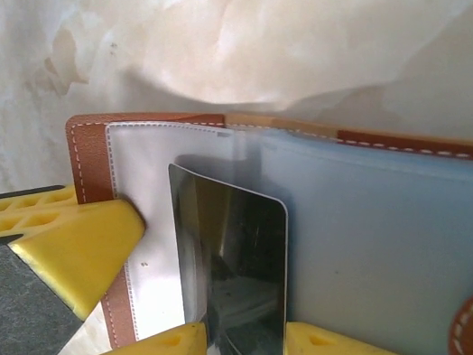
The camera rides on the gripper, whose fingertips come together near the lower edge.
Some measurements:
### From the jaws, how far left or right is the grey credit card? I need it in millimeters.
4 millimeters left

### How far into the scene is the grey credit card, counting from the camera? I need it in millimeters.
106 millimeters

